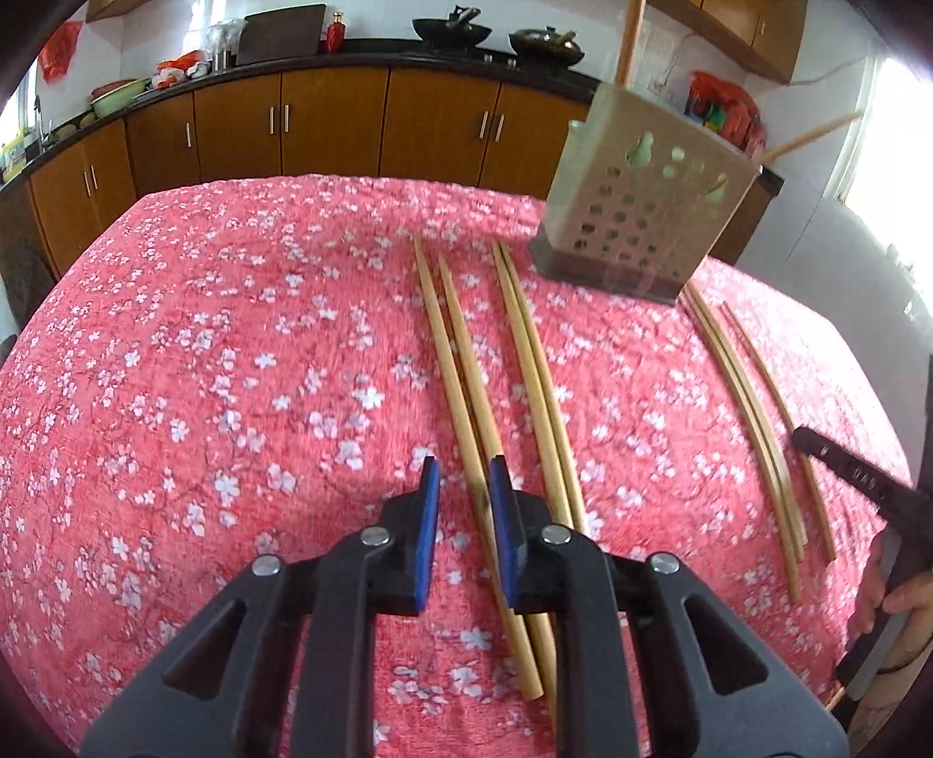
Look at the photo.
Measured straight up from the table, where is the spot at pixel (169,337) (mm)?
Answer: 0
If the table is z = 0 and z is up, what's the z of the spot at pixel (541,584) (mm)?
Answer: 54
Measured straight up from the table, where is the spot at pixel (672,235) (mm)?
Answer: 60
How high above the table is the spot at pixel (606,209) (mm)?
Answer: 62
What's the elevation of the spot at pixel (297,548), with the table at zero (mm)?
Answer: 0
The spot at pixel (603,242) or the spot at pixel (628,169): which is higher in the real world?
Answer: spot at pixel (628,169)
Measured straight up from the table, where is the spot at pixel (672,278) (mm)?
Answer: 24
